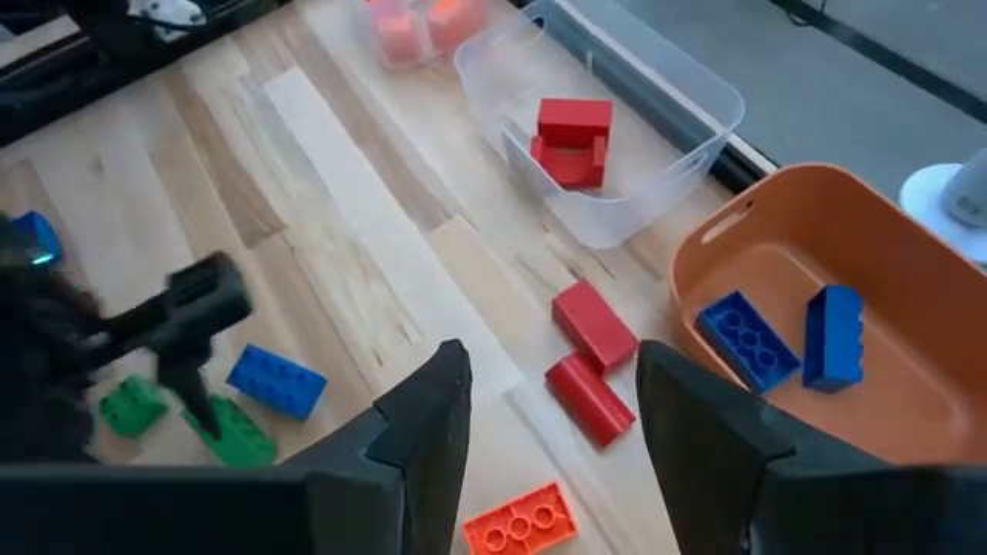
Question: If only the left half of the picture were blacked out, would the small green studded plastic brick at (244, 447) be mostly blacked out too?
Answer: yes

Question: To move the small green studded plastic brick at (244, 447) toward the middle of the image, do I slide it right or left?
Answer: right

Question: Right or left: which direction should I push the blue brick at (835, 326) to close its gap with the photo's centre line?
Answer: left

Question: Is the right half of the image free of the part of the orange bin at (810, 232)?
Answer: no

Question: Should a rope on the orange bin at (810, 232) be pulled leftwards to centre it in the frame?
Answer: yes

